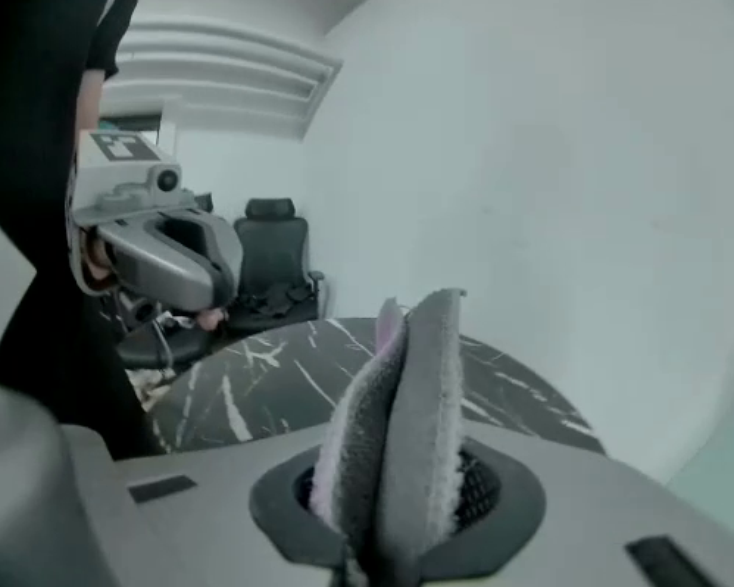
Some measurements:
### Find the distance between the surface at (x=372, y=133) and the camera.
Looks like 101.0 centimetres.

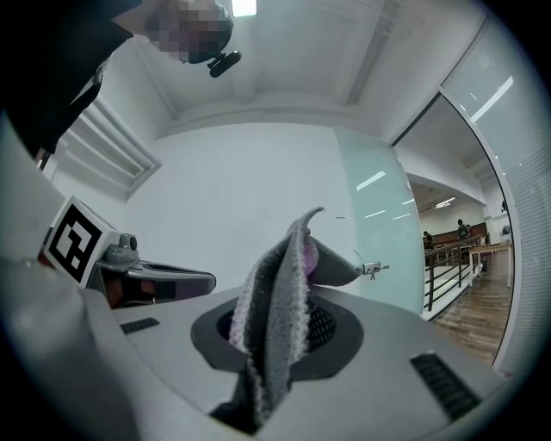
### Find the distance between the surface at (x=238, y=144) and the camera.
Looks like 115.3 centimetres.

